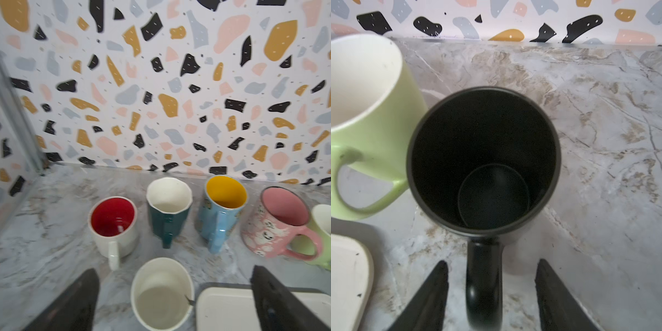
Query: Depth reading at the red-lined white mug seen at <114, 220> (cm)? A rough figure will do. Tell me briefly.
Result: The depth is 39 centimeters.
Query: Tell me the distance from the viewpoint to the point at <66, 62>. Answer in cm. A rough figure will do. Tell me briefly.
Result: 41 centimeters from the camera.
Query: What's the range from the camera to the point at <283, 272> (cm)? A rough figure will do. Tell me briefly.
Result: Its depth is about 35 centimeters.
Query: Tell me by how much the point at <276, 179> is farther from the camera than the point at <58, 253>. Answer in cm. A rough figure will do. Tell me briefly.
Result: 21 centimeters, approximately.
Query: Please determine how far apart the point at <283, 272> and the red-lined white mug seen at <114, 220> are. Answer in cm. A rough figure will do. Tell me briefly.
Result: They're about 36 centimeters apart.
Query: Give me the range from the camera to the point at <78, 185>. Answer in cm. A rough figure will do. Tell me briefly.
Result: Depth: 50 centimeters.
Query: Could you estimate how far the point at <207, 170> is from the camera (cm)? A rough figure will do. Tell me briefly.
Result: The point at <207, 170> sits about 57 centimeters away.
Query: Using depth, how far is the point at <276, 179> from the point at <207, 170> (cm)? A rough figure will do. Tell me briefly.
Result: roughly 23 centimeters
